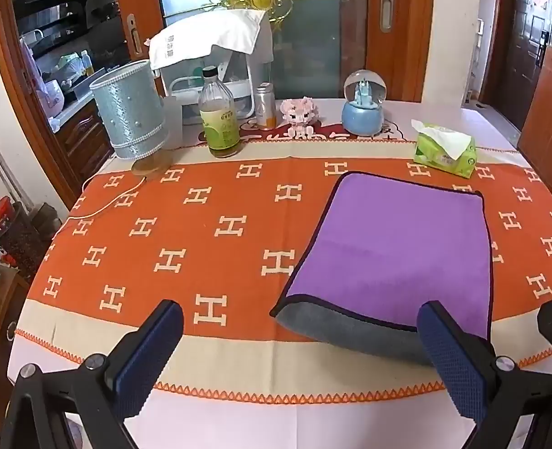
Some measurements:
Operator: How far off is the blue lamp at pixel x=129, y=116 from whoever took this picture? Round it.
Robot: 46 centimetres
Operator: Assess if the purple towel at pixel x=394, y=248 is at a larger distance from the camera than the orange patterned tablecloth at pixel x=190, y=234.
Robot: no
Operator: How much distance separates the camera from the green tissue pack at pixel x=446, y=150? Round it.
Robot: 45 centimetres
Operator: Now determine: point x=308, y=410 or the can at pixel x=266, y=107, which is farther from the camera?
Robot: the can at pixel x=266, y=107
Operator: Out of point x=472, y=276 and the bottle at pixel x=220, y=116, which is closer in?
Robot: point x=472, y=276
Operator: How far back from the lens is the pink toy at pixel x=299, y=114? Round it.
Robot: 60 centimetres
